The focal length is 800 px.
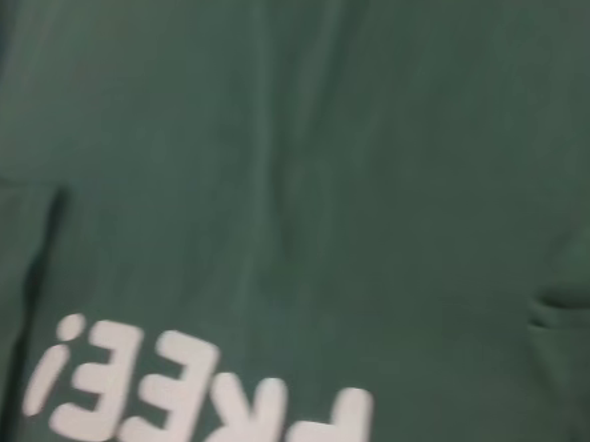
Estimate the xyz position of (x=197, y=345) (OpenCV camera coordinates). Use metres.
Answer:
(-0.041, 0.052, 0.337)

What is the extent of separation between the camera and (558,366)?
0.256 meters

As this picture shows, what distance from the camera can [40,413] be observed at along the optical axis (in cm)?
36.6

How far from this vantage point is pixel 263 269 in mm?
334

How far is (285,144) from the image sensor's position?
35.5cm

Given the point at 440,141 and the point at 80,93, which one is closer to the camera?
the point at 440,141

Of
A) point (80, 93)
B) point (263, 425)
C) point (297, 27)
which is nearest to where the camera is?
point (263, 425)

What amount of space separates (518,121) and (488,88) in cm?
2.1

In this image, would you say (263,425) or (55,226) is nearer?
(263,425)

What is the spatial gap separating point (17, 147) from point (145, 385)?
0.605 feet

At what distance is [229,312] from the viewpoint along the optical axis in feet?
1.100

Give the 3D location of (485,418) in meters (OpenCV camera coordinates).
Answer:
(0.062, 0.064, 0.263)

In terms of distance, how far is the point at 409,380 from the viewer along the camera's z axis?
0.926 feet

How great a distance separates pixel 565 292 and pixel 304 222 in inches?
4.32

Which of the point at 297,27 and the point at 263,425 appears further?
the point at 297,27

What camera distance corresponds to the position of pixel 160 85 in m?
0.415

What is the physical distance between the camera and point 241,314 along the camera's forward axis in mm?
332

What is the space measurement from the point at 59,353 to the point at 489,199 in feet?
0.689

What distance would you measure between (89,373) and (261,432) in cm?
9.8

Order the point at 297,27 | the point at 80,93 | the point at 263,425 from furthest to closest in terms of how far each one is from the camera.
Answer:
the point at 80,93, the point at 297,27, the point at 263,425

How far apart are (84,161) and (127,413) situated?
144 millimetres

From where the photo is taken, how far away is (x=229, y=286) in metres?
0.341

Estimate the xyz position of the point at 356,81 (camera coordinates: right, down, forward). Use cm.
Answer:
(2.6, -6.0, 34.8)
